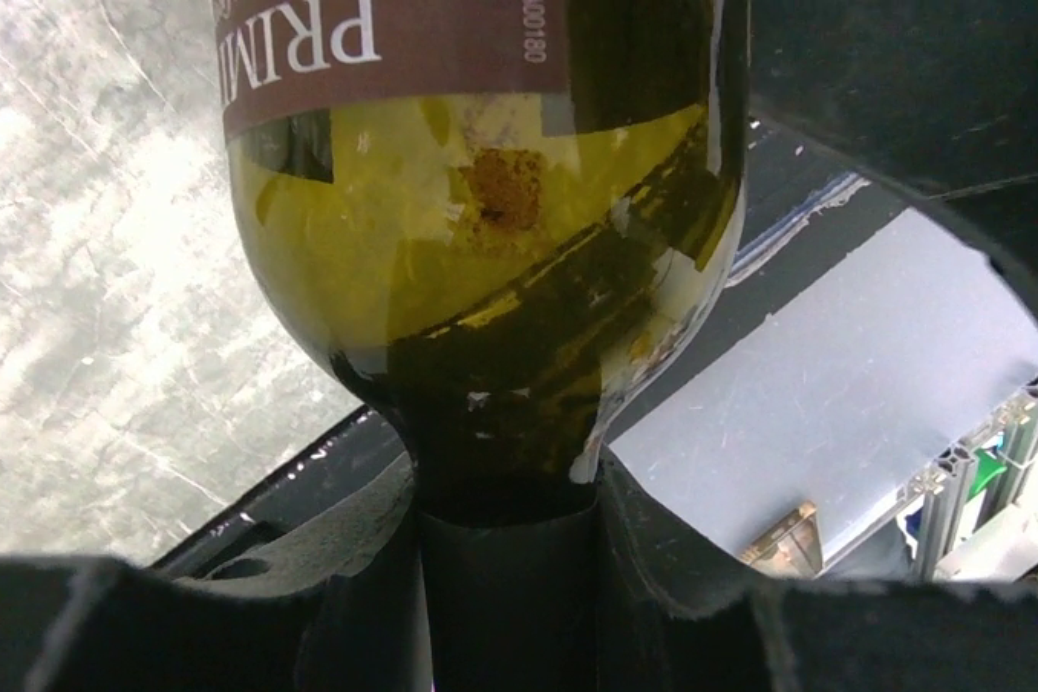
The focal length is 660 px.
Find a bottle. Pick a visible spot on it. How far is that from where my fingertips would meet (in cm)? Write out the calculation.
Where the fingertips would meet: at (520, 449), depth ≈ 14.9 cm
Bottle: at (484, 149), depth ≈ 7.3 cm
Ahead = object depth − fingertip depth = 7.3 − 14.9 = -7.6 cm
Right of the fingertips ≈ -0.1 cm
Down from the fingertips ≈ -4.2 cm
Straight-line distance = √(ahead² + right² + down²) = √((-7.6)² + (-0.1)² + (-4.2)²) = 8.7 cm
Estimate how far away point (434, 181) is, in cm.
7.4
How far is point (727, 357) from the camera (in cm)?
36.2
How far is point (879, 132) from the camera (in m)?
0.121
